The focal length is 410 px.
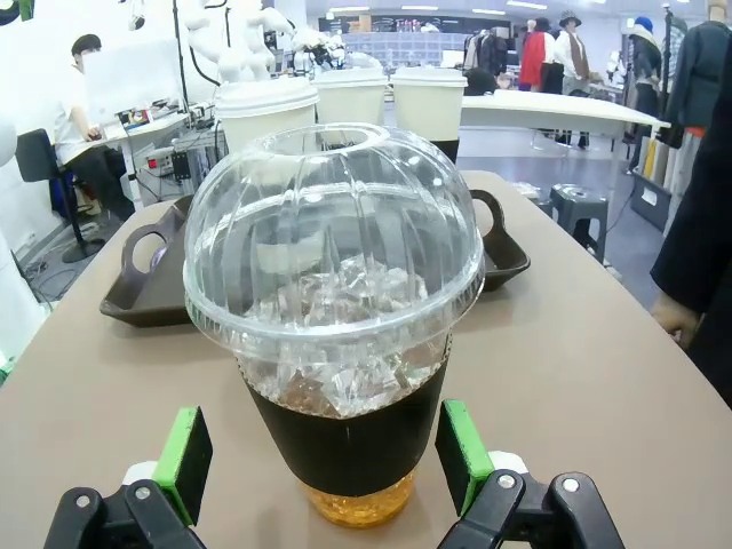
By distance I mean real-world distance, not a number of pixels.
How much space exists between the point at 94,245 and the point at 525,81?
17.295ft

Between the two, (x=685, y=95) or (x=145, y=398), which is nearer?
(x=145, y=398)

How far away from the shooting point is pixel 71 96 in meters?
1.958

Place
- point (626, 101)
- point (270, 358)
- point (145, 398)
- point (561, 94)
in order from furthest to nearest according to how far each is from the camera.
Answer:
point (561, 94), point (626, 101), point (145, 398), point (270, 358)

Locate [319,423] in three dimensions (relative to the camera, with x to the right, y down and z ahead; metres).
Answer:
(-0.014, 0.041, 0.119)

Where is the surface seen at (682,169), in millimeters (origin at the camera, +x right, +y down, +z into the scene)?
(1991, -728, 2002)

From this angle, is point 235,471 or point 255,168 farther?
point 235,471

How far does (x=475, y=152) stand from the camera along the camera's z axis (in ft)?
13.515

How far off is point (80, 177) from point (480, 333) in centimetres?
303.4

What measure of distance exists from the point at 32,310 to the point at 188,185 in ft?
5.572

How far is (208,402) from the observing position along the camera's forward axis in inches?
10.34

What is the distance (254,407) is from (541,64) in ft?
17.800

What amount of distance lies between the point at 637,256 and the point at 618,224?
0.484 metres

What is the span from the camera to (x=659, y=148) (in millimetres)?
2337

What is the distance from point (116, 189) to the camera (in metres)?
2.420

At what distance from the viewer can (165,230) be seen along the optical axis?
18.69 inches

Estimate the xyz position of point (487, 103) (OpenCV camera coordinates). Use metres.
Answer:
(0.471, -0.705, 1.458)

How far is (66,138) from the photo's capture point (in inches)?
84.27

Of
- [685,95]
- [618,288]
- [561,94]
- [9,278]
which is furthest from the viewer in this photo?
[561,94]

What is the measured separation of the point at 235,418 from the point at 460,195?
21.1 cm

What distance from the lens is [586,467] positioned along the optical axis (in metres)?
0.200

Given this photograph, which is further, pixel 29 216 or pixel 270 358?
pixel 29 216

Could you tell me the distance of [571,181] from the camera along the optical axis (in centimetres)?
333.7
